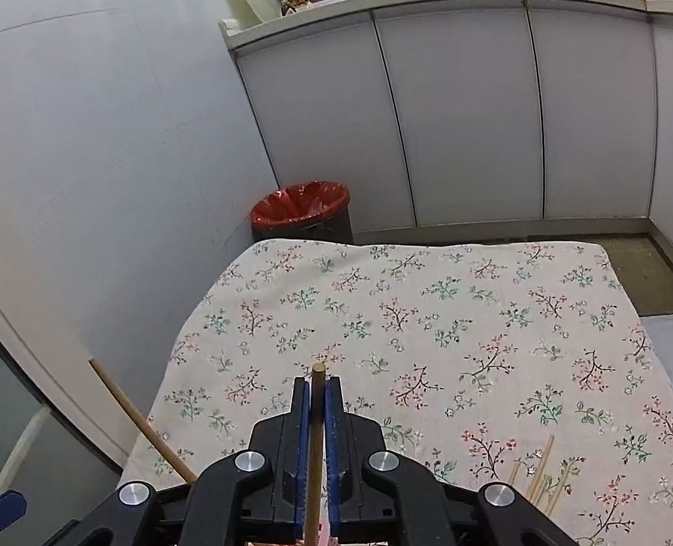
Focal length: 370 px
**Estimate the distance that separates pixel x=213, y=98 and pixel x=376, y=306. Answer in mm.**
About 686 mm, straight-line.

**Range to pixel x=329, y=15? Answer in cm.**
78.8 cm.

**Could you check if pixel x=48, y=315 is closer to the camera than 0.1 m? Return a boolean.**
false

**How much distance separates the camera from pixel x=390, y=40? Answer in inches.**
The camera is 32.0 in from pixel x=390, y=40.

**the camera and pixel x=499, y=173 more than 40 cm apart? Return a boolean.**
true

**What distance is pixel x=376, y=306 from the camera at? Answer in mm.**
Approximately 495 mm.

